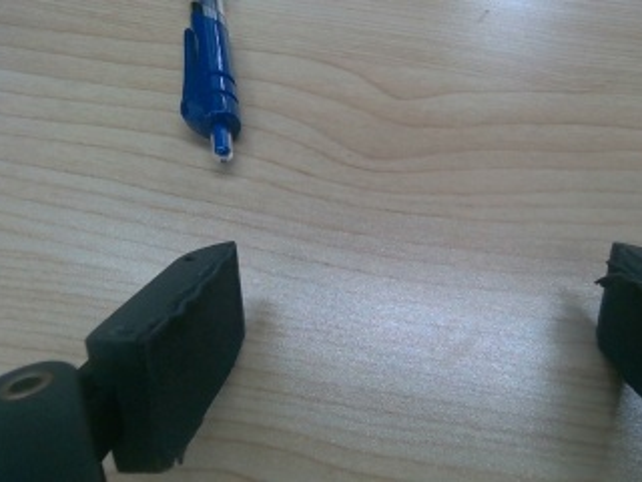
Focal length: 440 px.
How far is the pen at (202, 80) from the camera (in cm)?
13.2
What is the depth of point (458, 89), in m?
0.139
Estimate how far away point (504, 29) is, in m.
0.152
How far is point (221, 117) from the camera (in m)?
0.123
